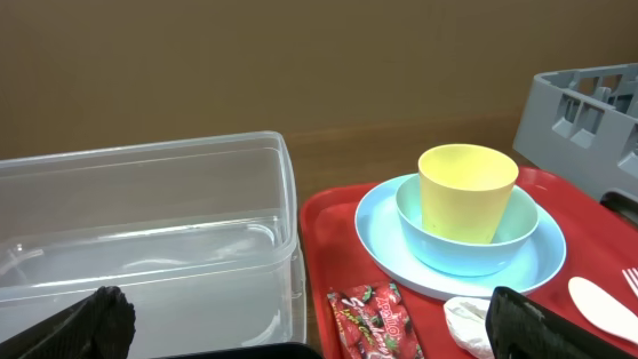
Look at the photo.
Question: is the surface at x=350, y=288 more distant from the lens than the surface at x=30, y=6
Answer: no

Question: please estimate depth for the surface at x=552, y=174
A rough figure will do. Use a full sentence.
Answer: The distance from the camera to the surface at x=552, y=174 is 432 mm.

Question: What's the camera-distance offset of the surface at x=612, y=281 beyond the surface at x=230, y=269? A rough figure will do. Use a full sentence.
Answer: Along the optical axis, the surface at x=612, y=281 lies beyond the surface at x=230, y=269 by 103 mm.

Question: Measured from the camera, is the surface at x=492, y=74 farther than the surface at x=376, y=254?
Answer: yes

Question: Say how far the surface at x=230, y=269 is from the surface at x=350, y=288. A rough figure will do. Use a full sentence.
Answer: As the crow flies, the surface at x=230, y=269 to the surface at x=350, y=288 is 143 mm.

